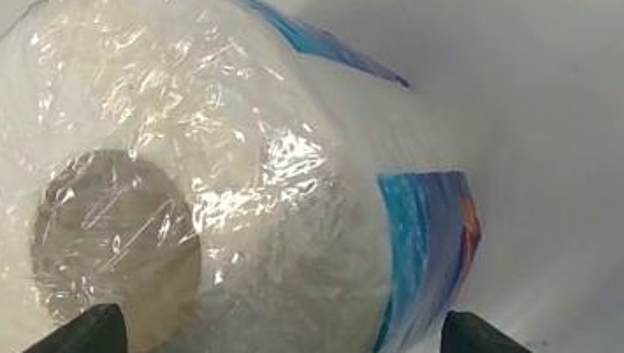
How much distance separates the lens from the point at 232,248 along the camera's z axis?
0.439 ft

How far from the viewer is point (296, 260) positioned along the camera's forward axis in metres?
0.131

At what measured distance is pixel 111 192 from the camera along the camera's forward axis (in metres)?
0.141

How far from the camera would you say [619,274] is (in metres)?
0.215

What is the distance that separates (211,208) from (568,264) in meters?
0.128

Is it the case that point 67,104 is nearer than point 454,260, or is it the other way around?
point 67,104

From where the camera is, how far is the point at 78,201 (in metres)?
0.144

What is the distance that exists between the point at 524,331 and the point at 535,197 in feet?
0.130

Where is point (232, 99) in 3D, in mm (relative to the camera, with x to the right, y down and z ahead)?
(-14, -13, 133)

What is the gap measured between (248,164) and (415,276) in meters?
0.043

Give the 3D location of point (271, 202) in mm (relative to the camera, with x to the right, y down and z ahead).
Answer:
(-7, 5, 131)

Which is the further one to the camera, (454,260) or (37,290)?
(454,260)

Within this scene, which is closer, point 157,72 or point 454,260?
point 157,72

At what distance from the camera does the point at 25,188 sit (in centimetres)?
14.8

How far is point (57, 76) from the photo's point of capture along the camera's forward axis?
0.145m

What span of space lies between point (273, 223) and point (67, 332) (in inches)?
1.53

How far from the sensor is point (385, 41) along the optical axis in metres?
0.243

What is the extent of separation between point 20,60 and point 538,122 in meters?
0.145

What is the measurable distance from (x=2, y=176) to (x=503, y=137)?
142 millimetres

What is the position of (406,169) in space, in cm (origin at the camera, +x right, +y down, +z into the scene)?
(1.9, -0.1, 15.4)

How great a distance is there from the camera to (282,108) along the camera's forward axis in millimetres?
130
